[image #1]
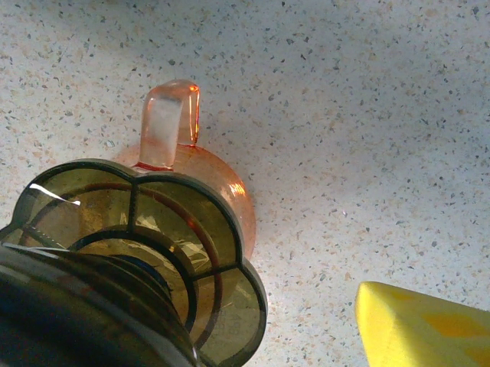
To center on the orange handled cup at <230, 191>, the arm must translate left.
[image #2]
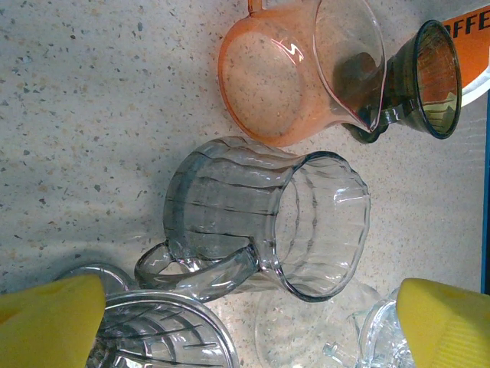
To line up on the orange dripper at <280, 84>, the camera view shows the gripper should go up.
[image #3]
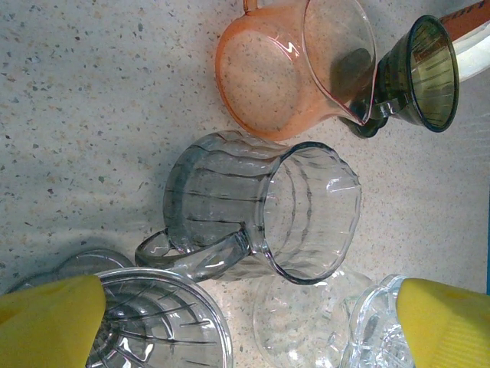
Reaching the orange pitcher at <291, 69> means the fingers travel 38 millimeters to the right, 41 millimeters up and 231 millimeters forward.
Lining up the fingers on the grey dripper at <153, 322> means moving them 51 millimeters to the left and 65 millimeters down.
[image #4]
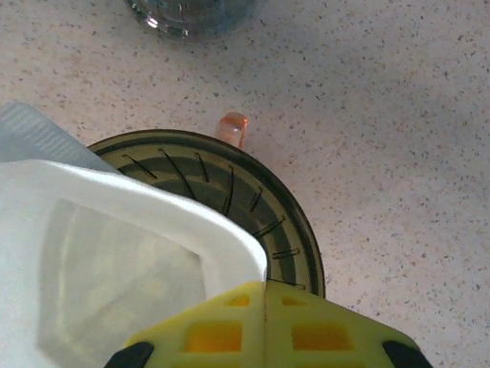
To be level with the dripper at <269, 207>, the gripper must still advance 39 millimeters.
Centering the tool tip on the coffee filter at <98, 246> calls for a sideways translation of 52 millimeters to the left.
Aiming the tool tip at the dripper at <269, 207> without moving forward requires 1 millimeter to the right and 2 millimeters up.
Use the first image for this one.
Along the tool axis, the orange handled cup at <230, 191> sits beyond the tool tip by 89 millimeters.
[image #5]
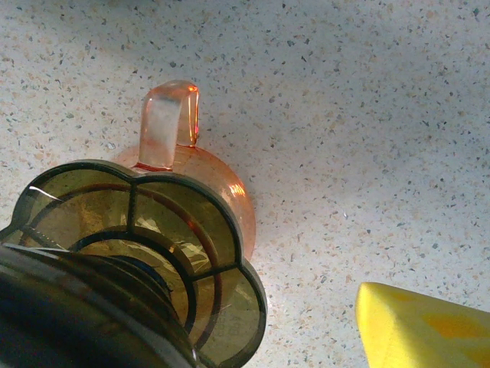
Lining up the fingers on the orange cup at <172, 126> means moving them 29 millimeters to the left and 42 millimeters up.
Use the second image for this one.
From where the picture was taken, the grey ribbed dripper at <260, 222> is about 137 millimeters away.
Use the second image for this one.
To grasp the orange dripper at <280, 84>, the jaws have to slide right.
